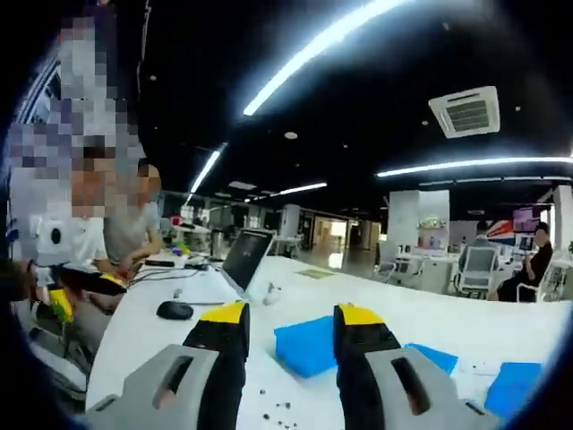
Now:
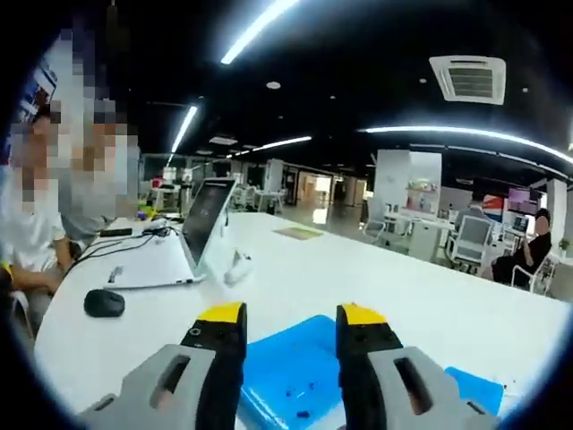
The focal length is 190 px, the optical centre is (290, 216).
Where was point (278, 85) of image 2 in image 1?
[295, 135]
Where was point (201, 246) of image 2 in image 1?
[247, 279]
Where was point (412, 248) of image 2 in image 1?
[422, 285]
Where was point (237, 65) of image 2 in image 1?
[258, 116]
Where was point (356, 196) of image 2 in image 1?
[371, 240]
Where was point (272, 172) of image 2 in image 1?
[289, 217]
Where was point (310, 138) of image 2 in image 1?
[325, 184]
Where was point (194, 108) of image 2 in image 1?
[217, 153]
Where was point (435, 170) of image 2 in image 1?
[444, 206]
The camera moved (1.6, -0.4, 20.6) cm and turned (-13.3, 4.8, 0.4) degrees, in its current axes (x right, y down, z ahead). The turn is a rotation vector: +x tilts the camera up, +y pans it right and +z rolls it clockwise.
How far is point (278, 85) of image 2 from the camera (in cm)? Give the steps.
Same point in image 1: (295, 135)
Lens distortion: too large to triangulate
Depth ~ 246.1 cm
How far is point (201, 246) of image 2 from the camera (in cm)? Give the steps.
Same point in image 1: (247, 279)
Lens distortion: too large to triangulate
Depth ~ 39.2 cm
